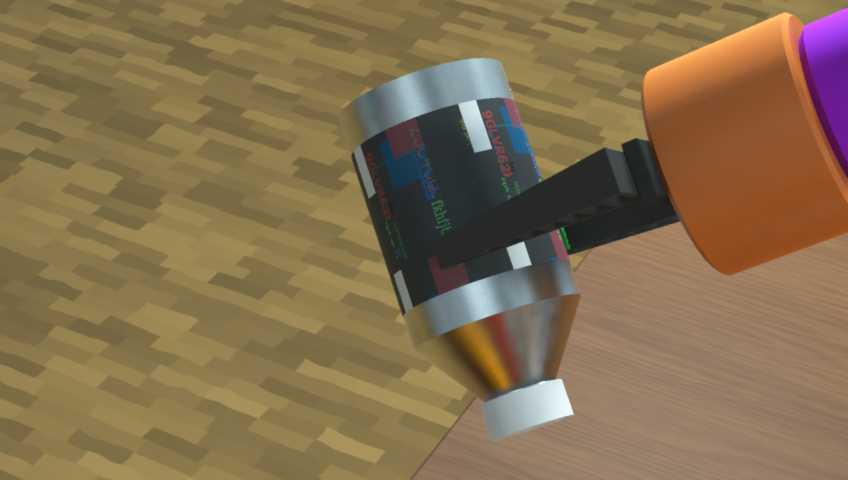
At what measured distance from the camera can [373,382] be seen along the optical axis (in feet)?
5.681

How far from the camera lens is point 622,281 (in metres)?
0.819

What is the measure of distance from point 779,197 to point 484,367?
0.118 m

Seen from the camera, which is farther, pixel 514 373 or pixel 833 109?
pixel 514 373

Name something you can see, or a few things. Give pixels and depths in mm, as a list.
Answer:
- bottle (439, 183): 588 mm

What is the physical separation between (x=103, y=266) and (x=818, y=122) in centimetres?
142.9

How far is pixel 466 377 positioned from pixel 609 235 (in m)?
0.079

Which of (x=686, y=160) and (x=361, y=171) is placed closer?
(x=686, y=160)

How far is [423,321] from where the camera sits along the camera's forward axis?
592 millimetres

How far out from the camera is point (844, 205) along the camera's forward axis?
0.540 metres

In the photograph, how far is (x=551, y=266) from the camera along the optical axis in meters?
0.591

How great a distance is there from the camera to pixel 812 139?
53.0 centimetres

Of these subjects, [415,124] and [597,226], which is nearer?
[415,124]

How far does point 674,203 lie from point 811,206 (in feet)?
0.139

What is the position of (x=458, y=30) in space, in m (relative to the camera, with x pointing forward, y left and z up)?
(2.302, -0.046, 0.278)

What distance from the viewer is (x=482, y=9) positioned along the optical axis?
2348 millimetres

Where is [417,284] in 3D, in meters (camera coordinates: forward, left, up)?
(0.592, 0.002, -0.015)

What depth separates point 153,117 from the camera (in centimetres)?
212.4
